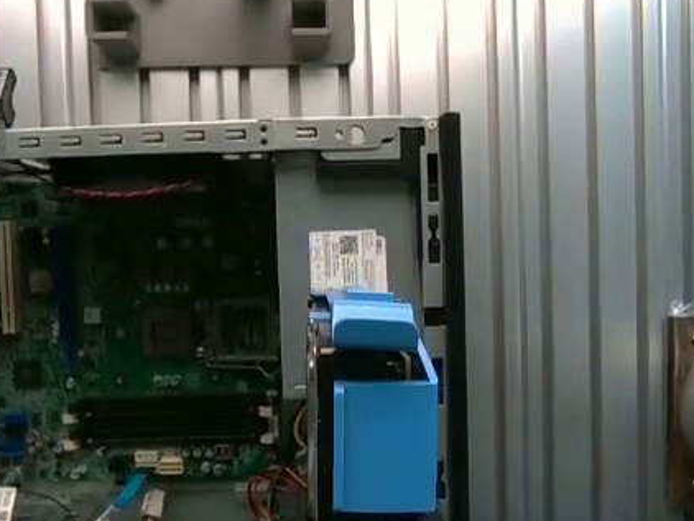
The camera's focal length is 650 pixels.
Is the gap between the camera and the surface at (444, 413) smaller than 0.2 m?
No
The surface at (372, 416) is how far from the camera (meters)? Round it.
Somewhere near 0.12 m.
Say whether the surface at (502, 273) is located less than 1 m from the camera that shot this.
Yes
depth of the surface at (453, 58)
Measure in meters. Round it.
Estimated at 0.53 m.
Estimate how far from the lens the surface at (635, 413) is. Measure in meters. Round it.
Maybe 0.54 m.
